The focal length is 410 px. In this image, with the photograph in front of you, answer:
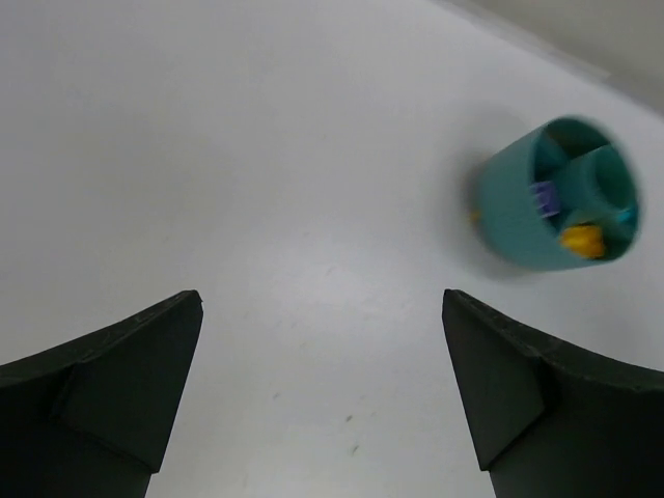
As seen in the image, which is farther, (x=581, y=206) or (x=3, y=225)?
(x=581, y=206)

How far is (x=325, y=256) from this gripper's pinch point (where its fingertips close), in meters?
0.23

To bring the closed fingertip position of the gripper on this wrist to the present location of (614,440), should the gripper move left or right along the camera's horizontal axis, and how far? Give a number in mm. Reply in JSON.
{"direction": "right", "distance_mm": 47}

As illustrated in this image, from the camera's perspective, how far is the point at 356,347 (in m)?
0.38

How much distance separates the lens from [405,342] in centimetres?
39.5

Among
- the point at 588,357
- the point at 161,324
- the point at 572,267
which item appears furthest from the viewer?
the point at 572,267

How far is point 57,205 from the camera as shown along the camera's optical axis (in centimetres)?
31.7

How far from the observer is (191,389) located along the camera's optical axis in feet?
1.07

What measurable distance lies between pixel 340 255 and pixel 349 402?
13.4cm

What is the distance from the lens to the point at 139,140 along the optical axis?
34.6cm

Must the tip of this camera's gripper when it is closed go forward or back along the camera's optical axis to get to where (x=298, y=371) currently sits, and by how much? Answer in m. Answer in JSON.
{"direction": "forward", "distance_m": 0.207}

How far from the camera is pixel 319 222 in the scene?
387 millimetres

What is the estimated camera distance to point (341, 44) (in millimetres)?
433

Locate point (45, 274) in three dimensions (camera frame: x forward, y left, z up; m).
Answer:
(0.306, 0.221, -0.015)

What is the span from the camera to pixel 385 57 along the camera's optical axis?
448 mm

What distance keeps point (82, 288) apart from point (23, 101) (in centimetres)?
15.9

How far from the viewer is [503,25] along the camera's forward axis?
1.754ft

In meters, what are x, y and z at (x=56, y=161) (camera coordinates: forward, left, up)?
(0.322, 0.223, 0.075)

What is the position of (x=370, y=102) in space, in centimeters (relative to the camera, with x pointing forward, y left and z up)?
(43.1, -3.8, 16.3)

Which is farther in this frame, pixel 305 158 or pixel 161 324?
pixel 305 158

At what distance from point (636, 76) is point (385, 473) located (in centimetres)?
65.4

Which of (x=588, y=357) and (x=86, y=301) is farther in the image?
(x=86, y=301)

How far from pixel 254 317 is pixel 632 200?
0.39 m

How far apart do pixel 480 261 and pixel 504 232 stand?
51 mm

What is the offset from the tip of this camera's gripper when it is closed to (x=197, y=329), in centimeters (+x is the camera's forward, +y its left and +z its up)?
(0.0, 4.5, -1.1)

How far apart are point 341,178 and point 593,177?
25.2 centimetres

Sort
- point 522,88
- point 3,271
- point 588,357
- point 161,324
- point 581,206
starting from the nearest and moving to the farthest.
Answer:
1. point 588,357
2. point 161,324
3. point 3,271
4. point 581,206
5. point 522,88
